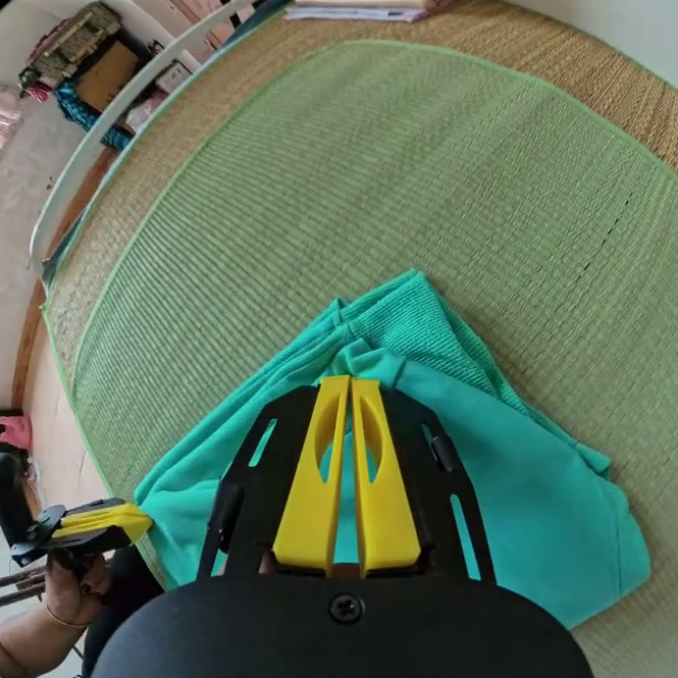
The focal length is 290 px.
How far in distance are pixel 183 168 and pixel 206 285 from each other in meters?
0.21

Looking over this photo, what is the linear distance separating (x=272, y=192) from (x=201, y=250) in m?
0.09

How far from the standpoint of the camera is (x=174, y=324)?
0.867 ft

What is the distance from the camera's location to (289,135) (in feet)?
0.87

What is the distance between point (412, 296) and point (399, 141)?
155 millimetres

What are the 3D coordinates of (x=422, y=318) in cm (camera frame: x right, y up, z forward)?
(5.1, 1.3, 17.3)

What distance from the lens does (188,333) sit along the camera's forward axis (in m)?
0.26

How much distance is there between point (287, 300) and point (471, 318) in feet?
0.45

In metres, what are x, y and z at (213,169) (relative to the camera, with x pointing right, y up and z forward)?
(-0.146, 0.204, 0.294)

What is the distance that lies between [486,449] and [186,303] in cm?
28.6

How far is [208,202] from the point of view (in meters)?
0.28

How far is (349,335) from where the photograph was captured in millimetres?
189

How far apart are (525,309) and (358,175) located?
0.17 metres

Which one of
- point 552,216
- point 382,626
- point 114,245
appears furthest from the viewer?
point 114,245

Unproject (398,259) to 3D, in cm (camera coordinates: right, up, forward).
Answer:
(4.2, 5.8, 20.2)

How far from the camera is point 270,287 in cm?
23.4

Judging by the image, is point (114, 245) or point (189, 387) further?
point (114, 245)

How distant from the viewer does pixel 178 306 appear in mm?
267

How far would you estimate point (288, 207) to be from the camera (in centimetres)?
24.4

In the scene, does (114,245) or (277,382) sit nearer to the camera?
(277,382)

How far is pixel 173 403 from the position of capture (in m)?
0.25

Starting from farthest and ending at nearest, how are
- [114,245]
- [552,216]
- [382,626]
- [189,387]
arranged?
1. [114,245]
2. [189,387]
3. [552,216]
4. [382,626]

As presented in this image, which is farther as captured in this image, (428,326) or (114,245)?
(114,245)
